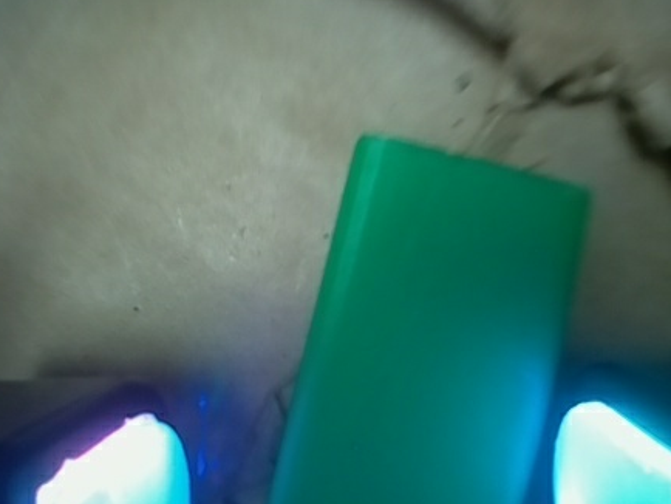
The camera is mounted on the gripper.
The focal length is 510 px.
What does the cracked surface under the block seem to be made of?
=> Concrete or stone
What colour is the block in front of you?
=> Green
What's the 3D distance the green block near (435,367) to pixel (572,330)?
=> Just about 0.024m.
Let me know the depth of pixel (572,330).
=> Its depth is about 0.072m.
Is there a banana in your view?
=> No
